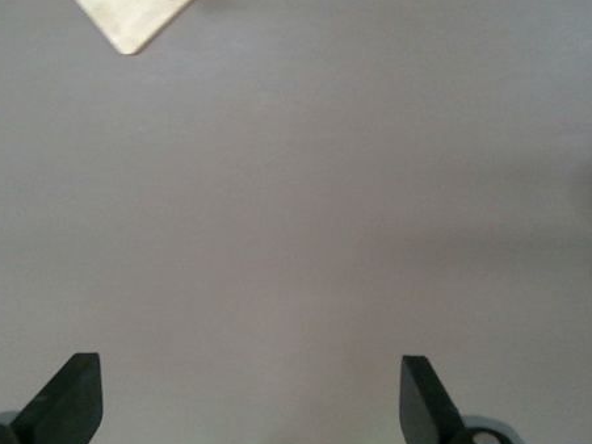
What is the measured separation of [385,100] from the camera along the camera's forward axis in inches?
23.95

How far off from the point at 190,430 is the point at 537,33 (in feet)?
2.267

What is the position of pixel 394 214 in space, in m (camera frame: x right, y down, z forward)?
(0.122, -0.010, 0.640)

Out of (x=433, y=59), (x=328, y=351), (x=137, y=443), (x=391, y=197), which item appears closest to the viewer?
(x=433, y=59)

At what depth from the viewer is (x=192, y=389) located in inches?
28.73

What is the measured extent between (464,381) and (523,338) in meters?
0.095

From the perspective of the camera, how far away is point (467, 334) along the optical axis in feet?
2.189

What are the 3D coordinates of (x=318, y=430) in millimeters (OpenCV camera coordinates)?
(30, 288, 723)

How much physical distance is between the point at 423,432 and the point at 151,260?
0.605 metres

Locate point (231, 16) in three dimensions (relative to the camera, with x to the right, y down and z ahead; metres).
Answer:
(-0.079, -0.251, 0.603)

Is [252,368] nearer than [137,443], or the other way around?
[252,368]

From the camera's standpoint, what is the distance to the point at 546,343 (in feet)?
2.162

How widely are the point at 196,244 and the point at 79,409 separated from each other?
54.6 centimetres

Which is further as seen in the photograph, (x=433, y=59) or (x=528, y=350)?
(x=528, y=350)

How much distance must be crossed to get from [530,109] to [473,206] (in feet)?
0.432

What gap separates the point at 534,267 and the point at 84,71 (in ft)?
2.037

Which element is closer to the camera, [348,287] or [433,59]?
[433,59]

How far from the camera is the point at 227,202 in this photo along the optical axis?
2.164 feet

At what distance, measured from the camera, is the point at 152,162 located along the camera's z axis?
657 millimetres

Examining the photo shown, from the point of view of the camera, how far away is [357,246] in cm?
65.5

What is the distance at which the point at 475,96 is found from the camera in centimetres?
59.7

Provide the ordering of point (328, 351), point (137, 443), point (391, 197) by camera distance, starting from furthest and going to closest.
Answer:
1. point (137, 443)
2. point (328, 351)
3. point (391, 197)

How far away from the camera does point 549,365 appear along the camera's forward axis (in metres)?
0.666
